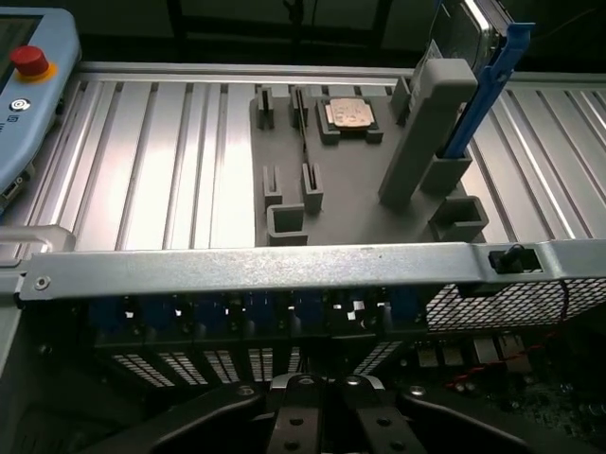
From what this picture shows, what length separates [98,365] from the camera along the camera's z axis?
0.555 feet

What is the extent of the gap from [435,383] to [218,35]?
1.212m

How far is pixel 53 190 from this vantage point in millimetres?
334

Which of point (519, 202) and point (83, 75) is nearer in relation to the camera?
point (519, 202)

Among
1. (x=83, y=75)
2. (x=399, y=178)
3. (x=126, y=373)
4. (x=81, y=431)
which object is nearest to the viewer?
(x=81, y=431)

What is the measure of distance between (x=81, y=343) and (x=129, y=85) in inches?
14.14

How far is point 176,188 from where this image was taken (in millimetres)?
355

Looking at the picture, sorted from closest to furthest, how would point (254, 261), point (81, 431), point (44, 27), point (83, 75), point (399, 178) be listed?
1. point (254, 261)
2. point (81, 431)
3. point (399, 178)
4. point (44, 27)
5. point (83, 75)

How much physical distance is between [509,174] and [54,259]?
418 millimetres

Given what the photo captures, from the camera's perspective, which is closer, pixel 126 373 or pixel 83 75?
pixel 126 373

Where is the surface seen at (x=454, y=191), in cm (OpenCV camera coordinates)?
(15.2, -4.0, 37.0)

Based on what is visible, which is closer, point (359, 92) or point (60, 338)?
point (60, 338)

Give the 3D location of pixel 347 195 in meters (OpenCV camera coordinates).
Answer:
(0.044, -0.035, 0.360)

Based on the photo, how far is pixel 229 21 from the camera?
112.0 centimetres

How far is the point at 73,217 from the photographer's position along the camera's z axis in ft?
1.063

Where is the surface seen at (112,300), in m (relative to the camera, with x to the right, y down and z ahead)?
(-0.073, 0.026, 0.142)

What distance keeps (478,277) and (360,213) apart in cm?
21.7

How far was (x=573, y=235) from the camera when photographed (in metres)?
0.360

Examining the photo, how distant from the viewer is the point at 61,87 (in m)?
0.345

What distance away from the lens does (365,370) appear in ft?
0.769

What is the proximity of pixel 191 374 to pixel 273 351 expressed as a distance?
6.2 centimetres

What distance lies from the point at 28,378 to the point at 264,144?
0.306m

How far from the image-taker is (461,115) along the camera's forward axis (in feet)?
1.041
